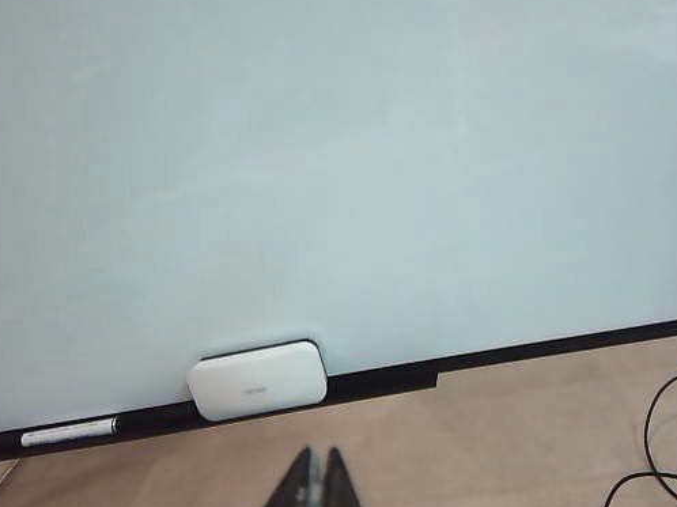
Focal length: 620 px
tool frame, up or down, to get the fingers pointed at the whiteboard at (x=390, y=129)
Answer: Go down.
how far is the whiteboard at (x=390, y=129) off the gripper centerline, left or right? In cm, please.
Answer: My estimate is 1.0 cm to the right.
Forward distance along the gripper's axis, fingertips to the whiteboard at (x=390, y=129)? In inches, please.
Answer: Estimated 16.6 in.
